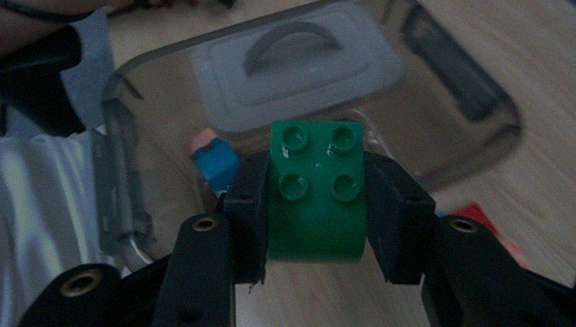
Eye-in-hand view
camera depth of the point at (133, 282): 0.063 metres
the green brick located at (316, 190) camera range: 0.105 metres
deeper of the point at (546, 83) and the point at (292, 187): the point at (546, 83)
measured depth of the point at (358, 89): 0.342 metres
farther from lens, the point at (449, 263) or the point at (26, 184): the point at (26, 184)
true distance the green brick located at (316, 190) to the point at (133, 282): 0.062 metres
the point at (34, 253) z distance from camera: 0.263 metres
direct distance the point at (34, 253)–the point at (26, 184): 0.071 metres
